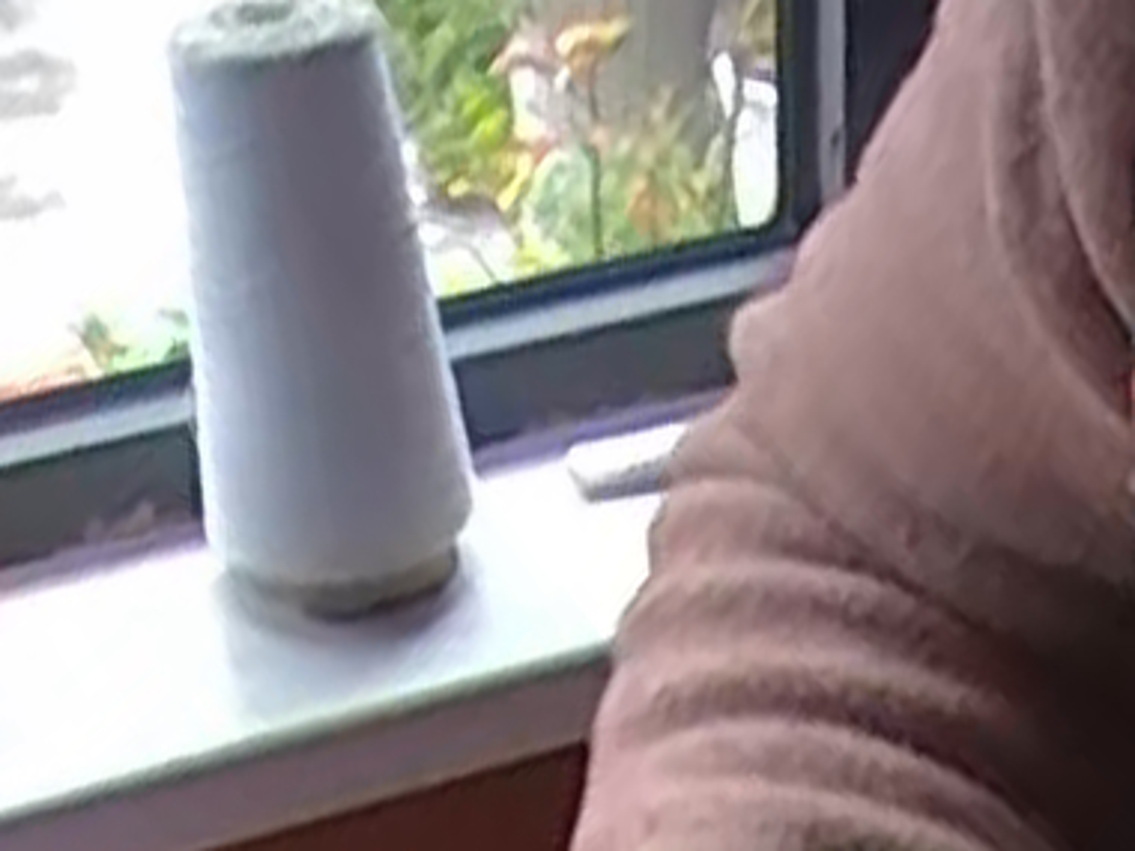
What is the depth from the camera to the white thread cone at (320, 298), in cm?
74.8
